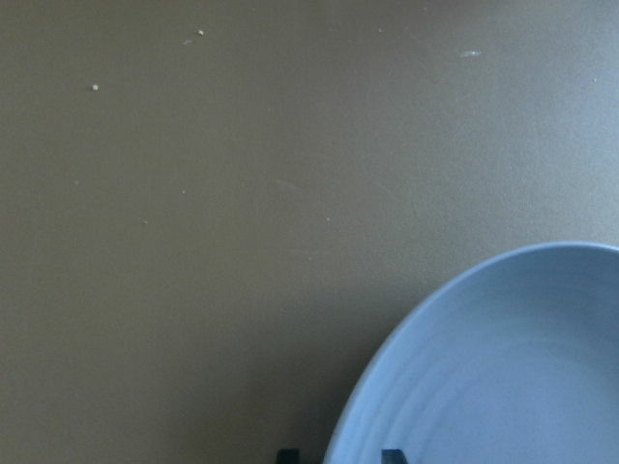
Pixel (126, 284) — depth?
~161 mm
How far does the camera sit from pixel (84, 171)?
~166 mm
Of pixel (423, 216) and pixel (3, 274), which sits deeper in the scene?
pixel (423, 216)
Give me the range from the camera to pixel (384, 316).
~184 mm
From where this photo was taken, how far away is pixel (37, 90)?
~167 mm
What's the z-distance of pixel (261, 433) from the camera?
~163 mm
